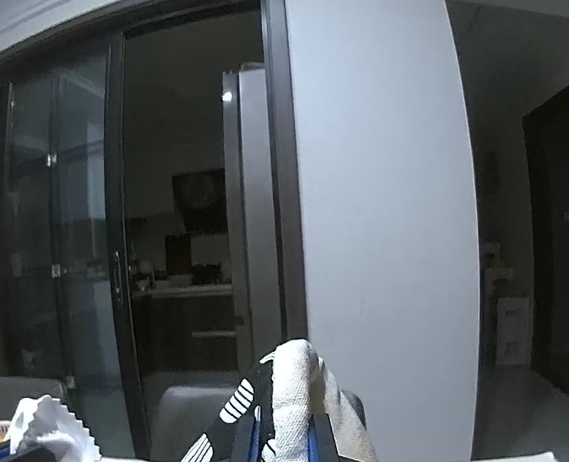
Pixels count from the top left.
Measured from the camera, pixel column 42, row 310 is 170.8 cm away.
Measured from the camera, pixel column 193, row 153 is 318.2 cm away.
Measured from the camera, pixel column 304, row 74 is 143.2 cm away.
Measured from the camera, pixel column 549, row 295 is 282.8 cm away.
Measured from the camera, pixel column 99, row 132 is 168.3 cm away.
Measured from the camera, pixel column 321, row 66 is 142.4 cm away.
